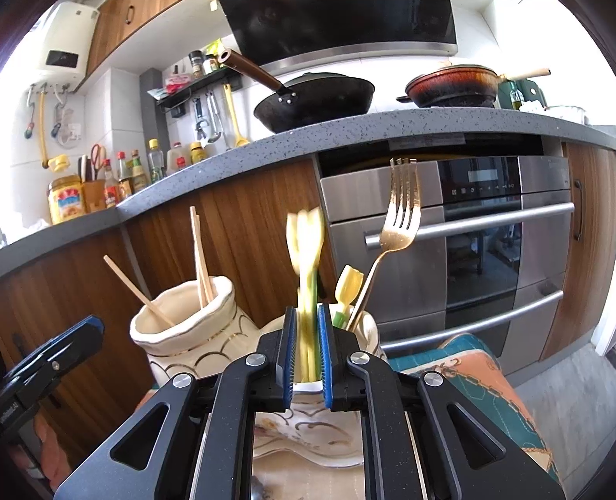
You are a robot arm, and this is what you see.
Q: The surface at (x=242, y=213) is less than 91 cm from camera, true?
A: yep
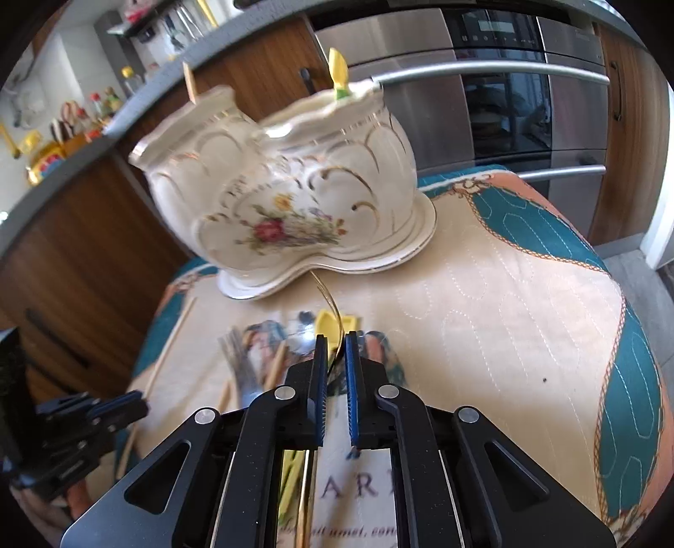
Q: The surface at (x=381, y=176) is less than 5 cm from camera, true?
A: nope
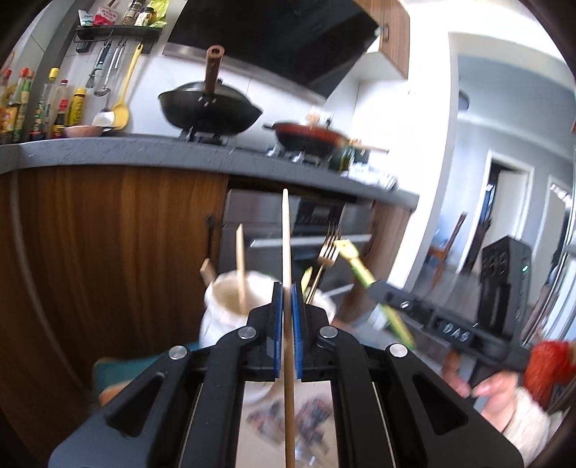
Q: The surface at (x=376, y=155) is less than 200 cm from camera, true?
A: yep
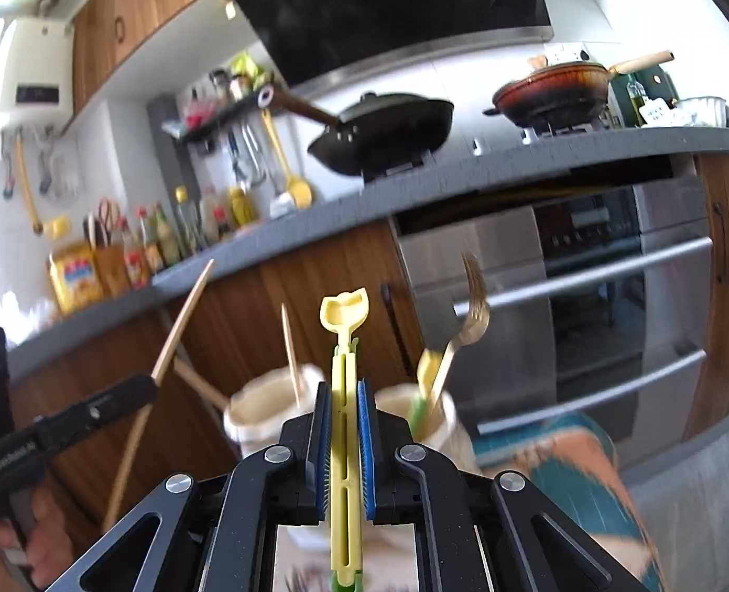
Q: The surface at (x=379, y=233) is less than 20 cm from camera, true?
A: nope
